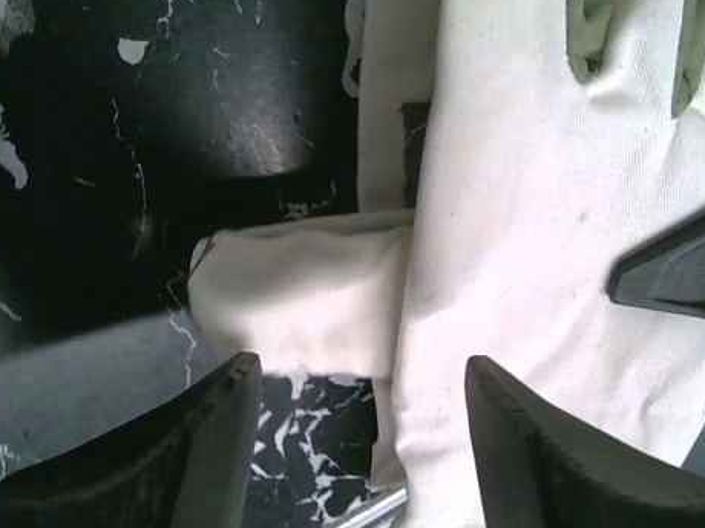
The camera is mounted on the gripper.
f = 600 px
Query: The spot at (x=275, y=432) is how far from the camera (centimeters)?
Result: Roughly 20.1cm from the viewpoint.
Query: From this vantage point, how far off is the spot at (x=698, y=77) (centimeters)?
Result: Around 16.2cm.
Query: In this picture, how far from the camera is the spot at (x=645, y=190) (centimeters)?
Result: Approximately 17.5cm.
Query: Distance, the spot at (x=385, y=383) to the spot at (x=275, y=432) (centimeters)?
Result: I get 5.1cm.
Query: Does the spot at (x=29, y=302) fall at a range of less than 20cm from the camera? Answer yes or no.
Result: yes
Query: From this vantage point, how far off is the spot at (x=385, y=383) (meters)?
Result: 0.173m, roughly.
